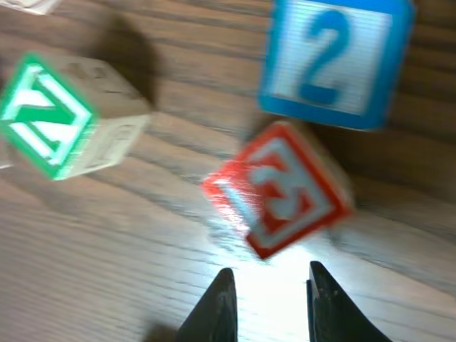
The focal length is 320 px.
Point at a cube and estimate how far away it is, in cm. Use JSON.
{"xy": [72, 113], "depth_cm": 9.4}
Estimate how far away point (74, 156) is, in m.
0.098
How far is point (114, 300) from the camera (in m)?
0.146
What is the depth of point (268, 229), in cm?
8.8
